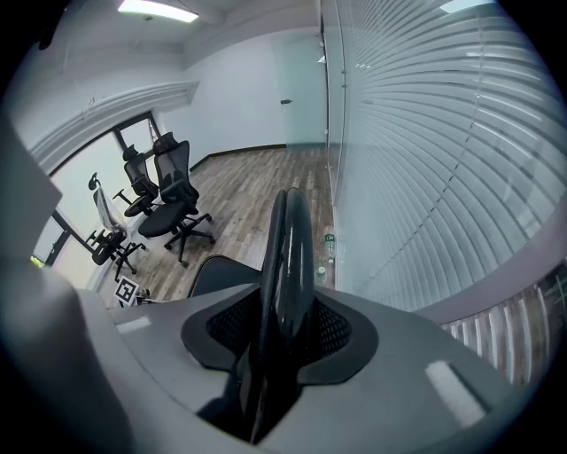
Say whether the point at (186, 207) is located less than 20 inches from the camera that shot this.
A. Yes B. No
B

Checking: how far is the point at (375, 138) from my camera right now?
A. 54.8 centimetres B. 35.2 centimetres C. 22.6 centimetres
B

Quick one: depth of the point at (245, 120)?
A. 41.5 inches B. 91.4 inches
B

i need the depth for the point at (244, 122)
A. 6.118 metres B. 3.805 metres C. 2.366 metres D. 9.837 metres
C

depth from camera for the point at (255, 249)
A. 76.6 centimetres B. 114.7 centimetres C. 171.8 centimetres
B

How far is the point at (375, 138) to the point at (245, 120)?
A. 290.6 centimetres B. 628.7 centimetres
A

